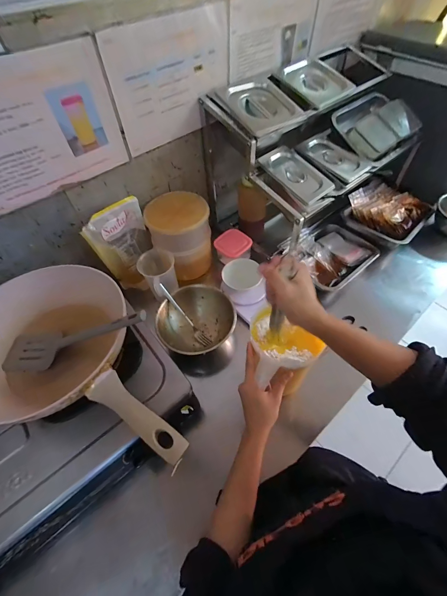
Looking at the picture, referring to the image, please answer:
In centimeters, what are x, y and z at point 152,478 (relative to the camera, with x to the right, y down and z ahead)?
(-14.9, 37.9, 55.1)

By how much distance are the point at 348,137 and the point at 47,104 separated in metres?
0.702

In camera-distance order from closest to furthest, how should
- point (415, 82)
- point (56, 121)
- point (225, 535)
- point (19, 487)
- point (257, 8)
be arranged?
point (225, 535)
point (19, 487)
point (56, 121)
point (257, 8)
point (415, 82)

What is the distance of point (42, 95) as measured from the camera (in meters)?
0.444

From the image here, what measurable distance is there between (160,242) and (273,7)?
0.619 metres

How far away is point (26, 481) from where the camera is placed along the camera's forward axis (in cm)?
43.8

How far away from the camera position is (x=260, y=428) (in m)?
0.428

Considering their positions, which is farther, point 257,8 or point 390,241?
point 390,241

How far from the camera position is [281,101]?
2.130 feet

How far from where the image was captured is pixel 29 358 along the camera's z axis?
52.3 centimetres

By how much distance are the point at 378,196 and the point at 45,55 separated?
95.9 centimetres

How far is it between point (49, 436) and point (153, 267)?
0.491 meters

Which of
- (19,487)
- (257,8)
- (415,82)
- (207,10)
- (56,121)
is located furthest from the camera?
(415,82)

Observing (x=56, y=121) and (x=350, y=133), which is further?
(x=350, y=133)

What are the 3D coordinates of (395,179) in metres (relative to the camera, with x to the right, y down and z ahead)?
(0.623, -0.429, 0.956)

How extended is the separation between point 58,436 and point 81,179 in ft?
1.694

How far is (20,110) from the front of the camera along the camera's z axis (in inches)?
17.23

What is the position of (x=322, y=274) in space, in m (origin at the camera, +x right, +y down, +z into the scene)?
(0.281, -0.067, 0.748)

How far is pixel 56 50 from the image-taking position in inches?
16.70

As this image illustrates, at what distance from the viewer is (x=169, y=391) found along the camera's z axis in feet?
1.673

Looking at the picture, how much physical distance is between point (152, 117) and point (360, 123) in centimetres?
55.3

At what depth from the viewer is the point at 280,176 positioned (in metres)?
0.657

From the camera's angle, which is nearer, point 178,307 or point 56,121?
point 56,121
